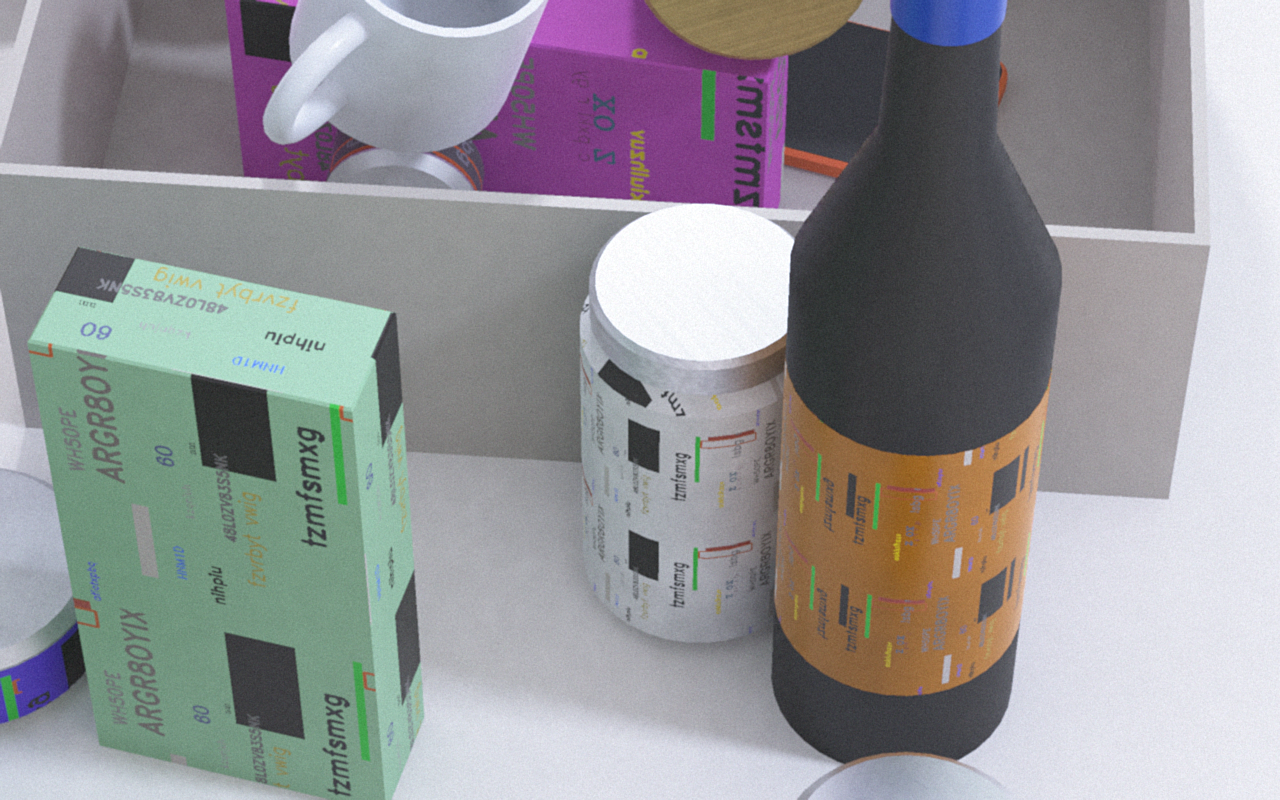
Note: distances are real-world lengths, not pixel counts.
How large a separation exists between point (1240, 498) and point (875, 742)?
0.168 metres

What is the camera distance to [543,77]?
4.093ft

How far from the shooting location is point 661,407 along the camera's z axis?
1102 millimetres

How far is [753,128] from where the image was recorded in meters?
1.243

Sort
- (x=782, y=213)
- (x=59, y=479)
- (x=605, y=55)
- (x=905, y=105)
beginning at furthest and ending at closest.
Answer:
(x=605, y=55) > (x=782, y=213) > (x=59, y=479) > (x=905, y=105)

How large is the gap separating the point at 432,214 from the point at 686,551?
130 millimetres

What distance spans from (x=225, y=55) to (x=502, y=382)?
222mm

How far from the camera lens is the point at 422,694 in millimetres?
1158

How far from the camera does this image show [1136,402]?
3.917ft

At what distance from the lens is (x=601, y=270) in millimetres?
1113

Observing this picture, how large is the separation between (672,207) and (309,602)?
16.6cm

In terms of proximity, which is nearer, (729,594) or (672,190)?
(729,594)

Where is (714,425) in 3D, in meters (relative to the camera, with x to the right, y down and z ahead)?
(0.022, 0.008, 1.103)

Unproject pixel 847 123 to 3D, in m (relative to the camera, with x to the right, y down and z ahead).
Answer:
(0.074, -0.098, 1.330)

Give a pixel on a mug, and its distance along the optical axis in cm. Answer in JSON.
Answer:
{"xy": [400, 69], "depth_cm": 116.7}

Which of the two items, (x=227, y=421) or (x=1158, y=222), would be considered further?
(x=1158, y=222)

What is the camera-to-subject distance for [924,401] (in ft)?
3.363

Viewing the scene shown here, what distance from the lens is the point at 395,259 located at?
3.847 feet
